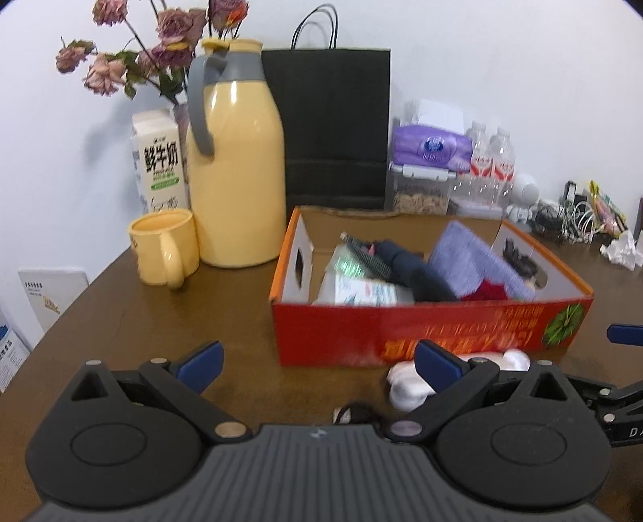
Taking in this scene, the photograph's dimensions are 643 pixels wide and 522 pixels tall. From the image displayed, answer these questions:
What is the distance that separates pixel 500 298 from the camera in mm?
237

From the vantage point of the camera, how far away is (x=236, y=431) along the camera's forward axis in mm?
59

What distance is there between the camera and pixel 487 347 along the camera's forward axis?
23.6 cm

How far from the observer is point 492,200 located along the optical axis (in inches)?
22.37

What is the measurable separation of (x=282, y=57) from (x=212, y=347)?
18.71 inches

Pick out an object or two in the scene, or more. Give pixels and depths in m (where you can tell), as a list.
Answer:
- full white milk carton (159,161): 0.410 m
- lilac cloth (474,261): 0.299 m
- red-and-orange open cardboard box (430,333)
- yellow thermos jug (235,161): 0.340 m
- black paper bag (334,121): 0.451 m
- brown wooden table (133,321): 0.291 m

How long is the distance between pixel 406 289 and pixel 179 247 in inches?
10.85

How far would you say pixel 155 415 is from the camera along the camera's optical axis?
0.189 feet

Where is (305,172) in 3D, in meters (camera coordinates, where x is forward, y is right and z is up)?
(0.492, -0.024, 0.162)

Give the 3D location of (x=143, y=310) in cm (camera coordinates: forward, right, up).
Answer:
(31.2, -20.9, -5.0)

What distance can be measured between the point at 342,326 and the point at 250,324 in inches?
4.73

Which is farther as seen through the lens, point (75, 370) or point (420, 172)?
point (420, 172)

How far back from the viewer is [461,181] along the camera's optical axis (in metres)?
0.555

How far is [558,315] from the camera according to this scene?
22.0 centimetres

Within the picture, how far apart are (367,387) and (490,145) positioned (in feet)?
1.935

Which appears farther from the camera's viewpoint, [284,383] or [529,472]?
[284,383]

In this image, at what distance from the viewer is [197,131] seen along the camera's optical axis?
29.4cm

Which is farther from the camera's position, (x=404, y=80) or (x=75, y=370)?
(x=404, y=80)
